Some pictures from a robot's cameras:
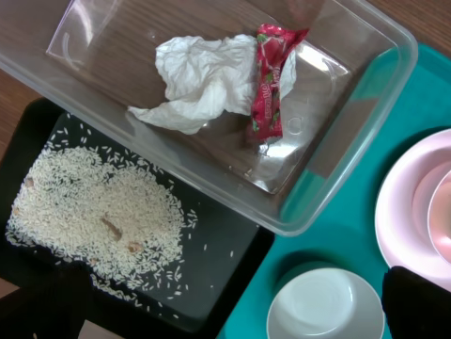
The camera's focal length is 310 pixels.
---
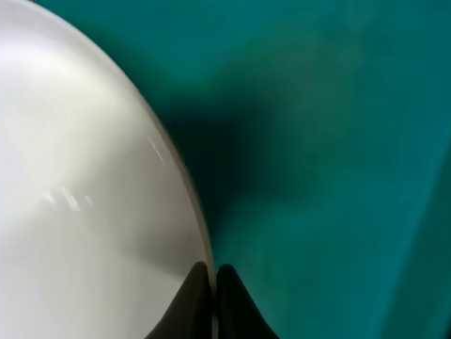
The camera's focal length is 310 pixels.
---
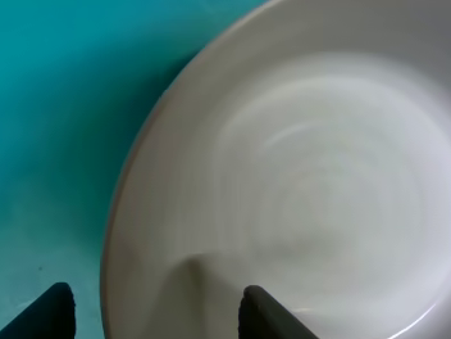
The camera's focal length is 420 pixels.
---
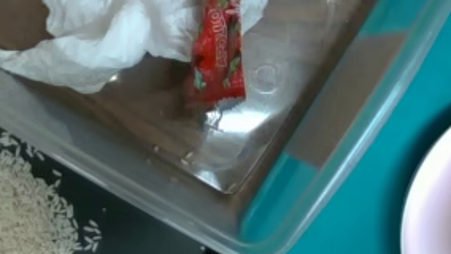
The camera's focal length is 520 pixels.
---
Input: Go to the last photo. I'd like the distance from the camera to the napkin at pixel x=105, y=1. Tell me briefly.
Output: Roughly 28.2 cm from the viewpoint.
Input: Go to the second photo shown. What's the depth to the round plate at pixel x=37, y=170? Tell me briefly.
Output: Somewhere near 11.9 cm.
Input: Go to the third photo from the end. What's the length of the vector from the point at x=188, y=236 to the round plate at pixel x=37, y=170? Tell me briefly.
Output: Looks like 6.7 cm.
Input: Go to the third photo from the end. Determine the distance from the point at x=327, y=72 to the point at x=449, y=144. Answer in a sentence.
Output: My estimate is 5.7 cm.
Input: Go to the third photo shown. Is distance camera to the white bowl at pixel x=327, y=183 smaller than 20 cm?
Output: yes
